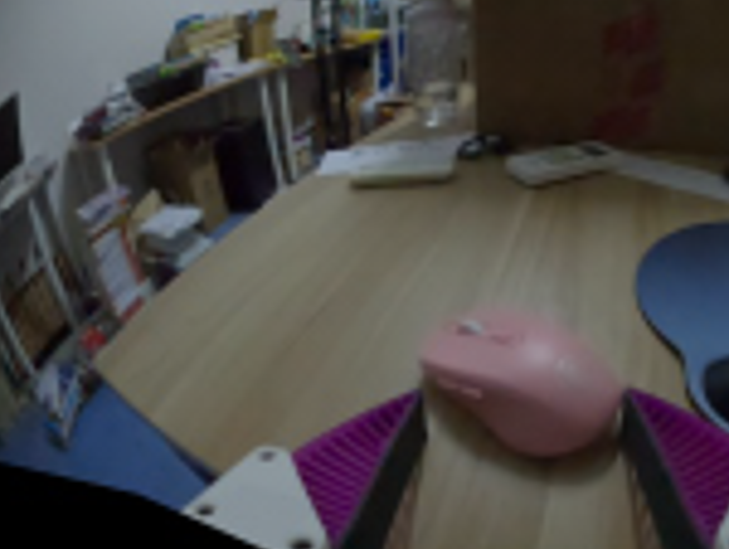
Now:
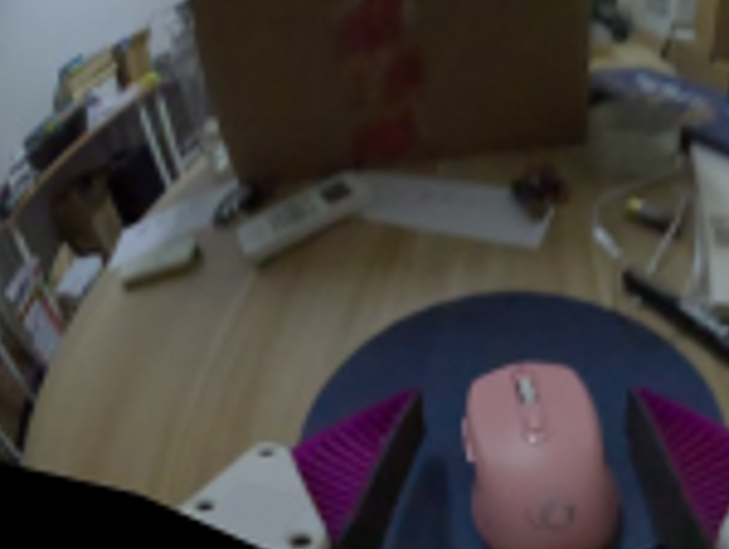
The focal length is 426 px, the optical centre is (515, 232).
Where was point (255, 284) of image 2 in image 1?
[536, 197]
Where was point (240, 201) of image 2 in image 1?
[487, 145]
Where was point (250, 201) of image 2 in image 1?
[498, 147]
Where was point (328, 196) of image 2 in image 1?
[588, 152]
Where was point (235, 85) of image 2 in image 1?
[505, 48]
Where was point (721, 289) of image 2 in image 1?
out of view
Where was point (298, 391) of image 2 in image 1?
[618, 260]
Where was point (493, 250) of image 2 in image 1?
[725, 204]
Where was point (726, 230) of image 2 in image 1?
out of view
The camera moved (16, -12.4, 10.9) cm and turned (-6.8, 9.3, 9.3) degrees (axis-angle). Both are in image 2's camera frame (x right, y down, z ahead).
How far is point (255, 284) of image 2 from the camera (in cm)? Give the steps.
Same point in image 1: (536, 197)
Lens distortion: too large to triangulate
Depth ≈ 30.4 cm
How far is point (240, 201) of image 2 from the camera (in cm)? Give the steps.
Same point in image 1: (487, 145)
Lens distortion: too large to triangulate
Depth ≈ 39.0 cm
